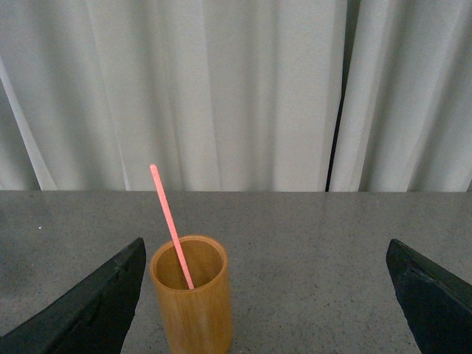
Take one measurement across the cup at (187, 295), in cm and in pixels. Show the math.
True span ~ 6.8 cm
Endpoints: (157, 297), (229, 293)
Apparent span = sqrt((229 - 157)**2 + (297 - 293)**2) = 72 px
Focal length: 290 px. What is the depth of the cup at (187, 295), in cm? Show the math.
Distance = focal length * true span / apparent span = 290 * 6.8 / 72 = 27.4 cm
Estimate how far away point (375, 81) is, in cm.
51.4
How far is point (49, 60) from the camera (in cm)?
53.6
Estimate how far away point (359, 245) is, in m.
0.491
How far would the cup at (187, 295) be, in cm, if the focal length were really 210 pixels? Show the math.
Distance = focal length * true span / apparent span = 210 * 6.8 / 72 = 19.8 cm
